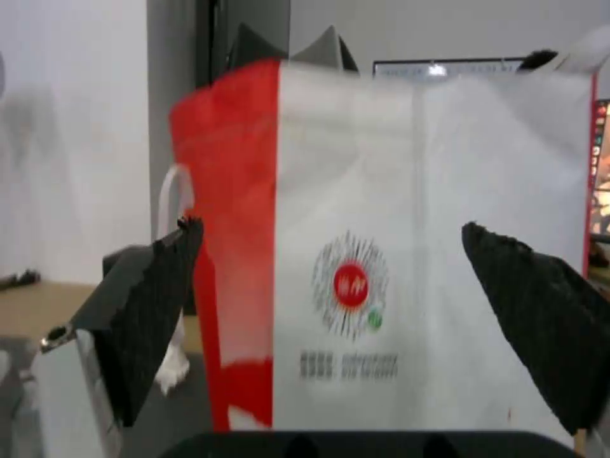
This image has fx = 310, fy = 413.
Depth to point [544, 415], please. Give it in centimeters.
19.2

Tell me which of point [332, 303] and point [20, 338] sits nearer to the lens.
point [332, 303]

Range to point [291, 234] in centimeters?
17.8

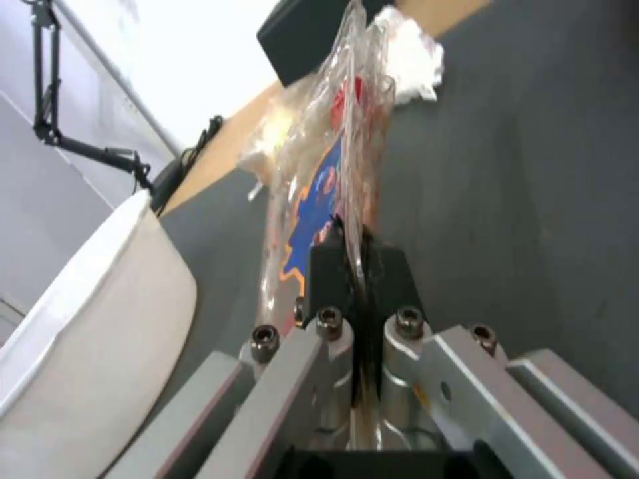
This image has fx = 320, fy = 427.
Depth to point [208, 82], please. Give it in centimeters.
80.1

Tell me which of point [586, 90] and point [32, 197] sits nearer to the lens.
point [586, 90]

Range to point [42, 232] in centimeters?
100.5

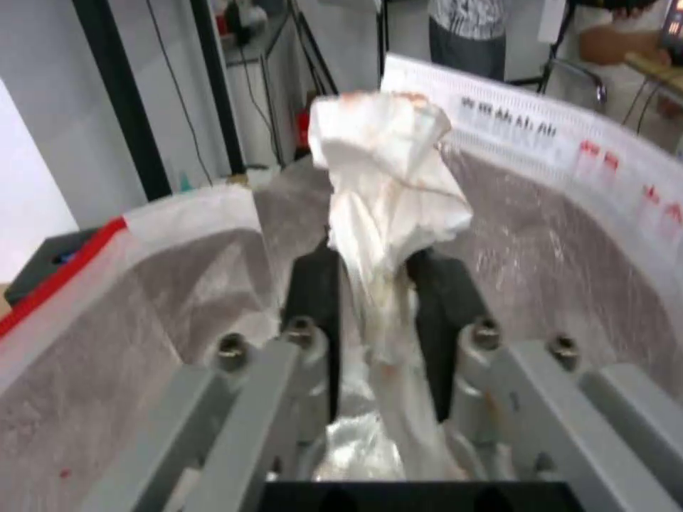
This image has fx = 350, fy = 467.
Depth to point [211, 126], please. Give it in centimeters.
125.6

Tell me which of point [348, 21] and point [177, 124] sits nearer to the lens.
point [177, 124]

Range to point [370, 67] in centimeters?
268.0

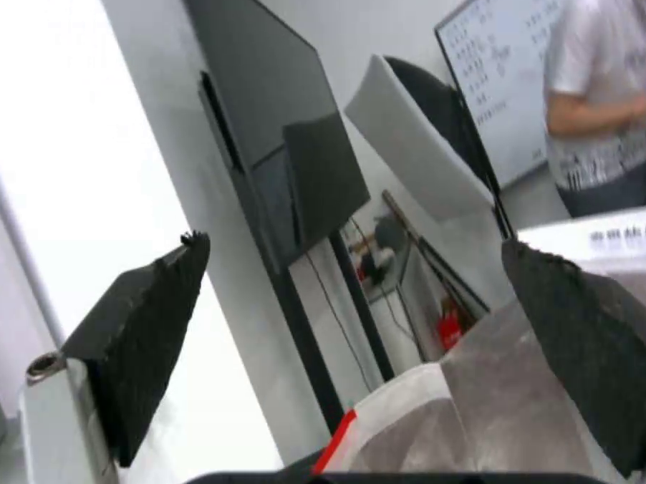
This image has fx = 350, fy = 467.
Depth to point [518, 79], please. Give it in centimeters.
233.2

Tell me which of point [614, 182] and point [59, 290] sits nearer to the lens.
point [59, 290]

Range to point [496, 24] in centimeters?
231.8

